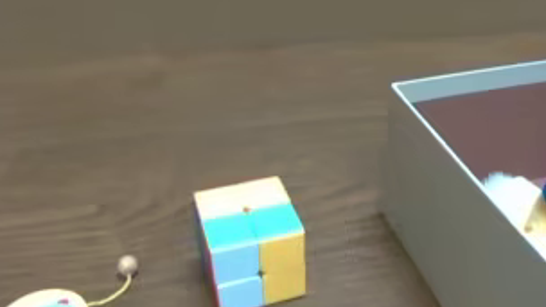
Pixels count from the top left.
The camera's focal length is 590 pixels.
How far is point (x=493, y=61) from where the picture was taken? 0.557 m
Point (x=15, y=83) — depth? 0.569 m
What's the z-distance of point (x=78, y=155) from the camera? 0.454 m
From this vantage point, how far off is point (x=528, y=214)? 0.298 m
